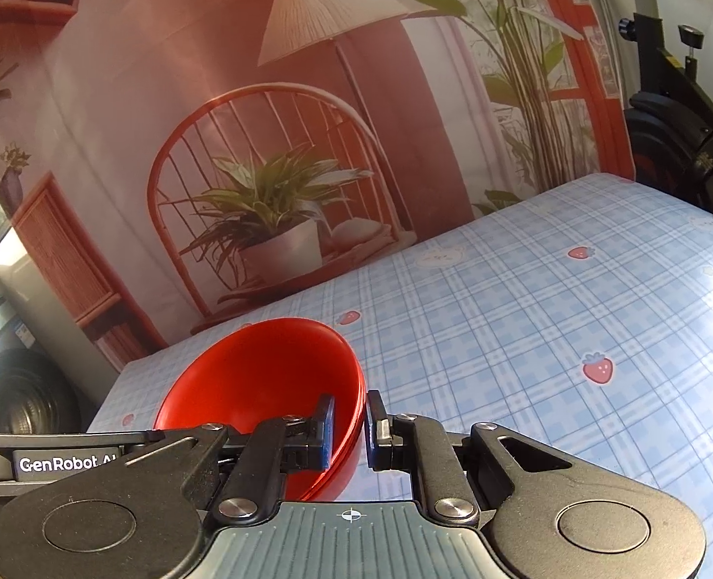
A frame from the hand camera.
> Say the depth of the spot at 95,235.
0.554 m
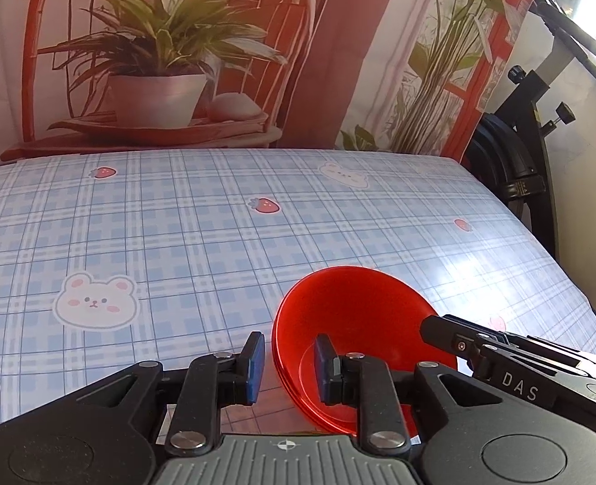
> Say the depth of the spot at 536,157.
0.672 m
